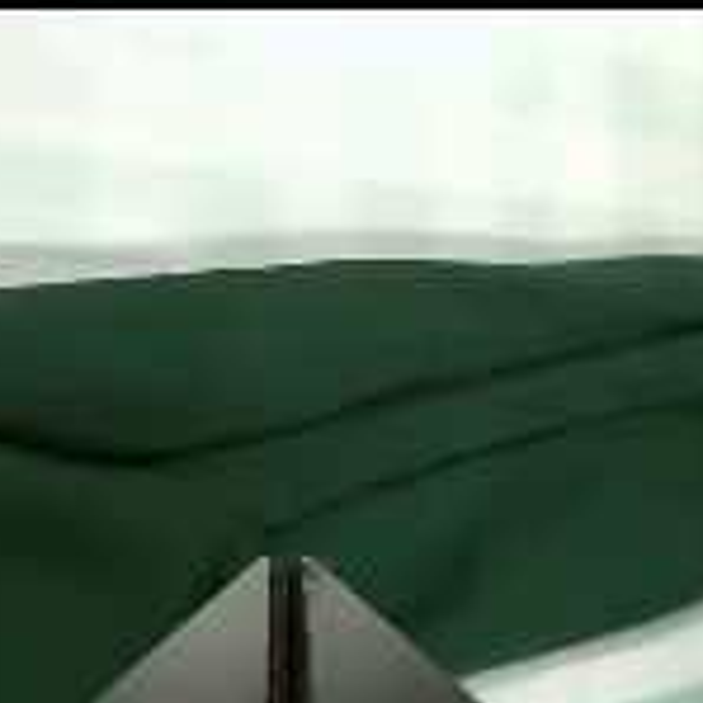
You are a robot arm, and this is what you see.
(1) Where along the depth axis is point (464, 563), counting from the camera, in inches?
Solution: It's 17.8 inches away.
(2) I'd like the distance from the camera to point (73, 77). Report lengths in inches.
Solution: Roughly 15.3 inches from the viewpoint.
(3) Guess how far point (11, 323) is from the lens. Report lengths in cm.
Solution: 35.7 centimeters or so.
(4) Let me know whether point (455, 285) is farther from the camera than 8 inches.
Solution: yep
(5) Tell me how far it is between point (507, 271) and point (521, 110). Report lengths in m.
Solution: Approximately 0.078 meters.
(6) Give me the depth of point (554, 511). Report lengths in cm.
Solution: Close to 48.7 centimeters.
